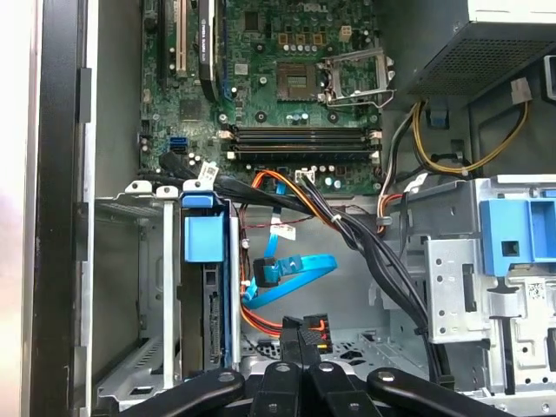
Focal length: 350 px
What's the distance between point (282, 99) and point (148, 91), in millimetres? Roughly 135 millimetres in a straight line.
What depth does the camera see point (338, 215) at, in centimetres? Roughly 29.3 centimetres.
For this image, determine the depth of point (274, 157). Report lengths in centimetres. That's 33.0 centimetres.
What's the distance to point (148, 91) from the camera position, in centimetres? I'd estimate 34.1 centimetres.
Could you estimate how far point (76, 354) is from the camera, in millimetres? About 179 millimetres.
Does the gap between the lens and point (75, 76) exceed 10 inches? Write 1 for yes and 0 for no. 0
